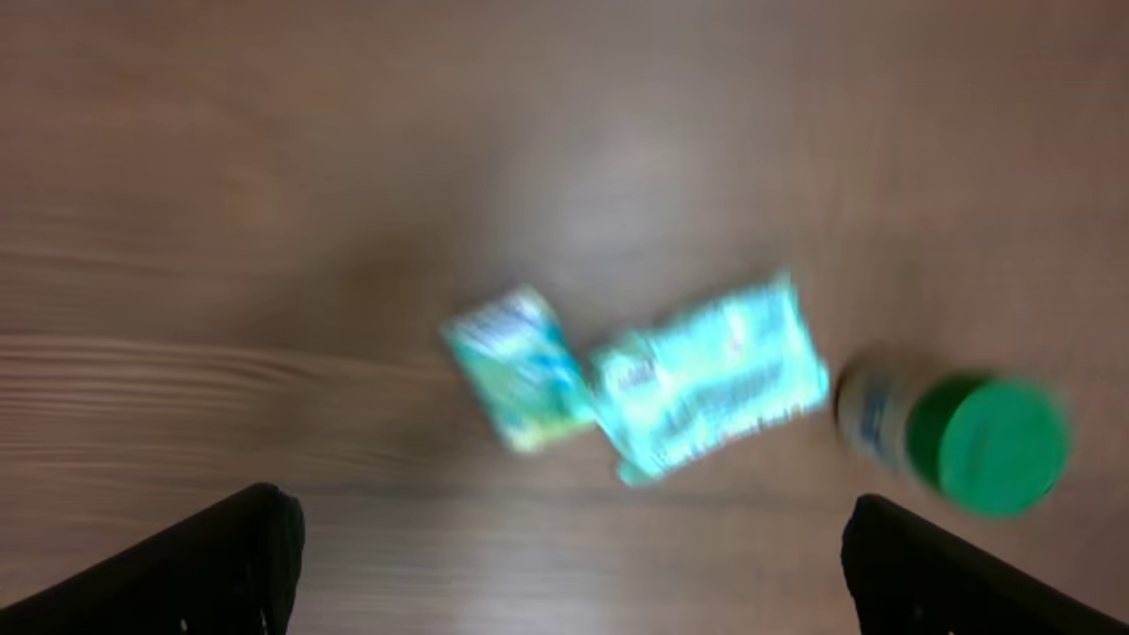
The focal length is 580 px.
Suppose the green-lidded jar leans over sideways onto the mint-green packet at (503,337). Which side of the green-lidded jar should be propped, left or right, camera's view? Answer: left
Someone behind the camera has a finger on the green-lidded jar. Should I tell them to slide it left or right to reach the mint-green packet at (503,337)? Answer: left
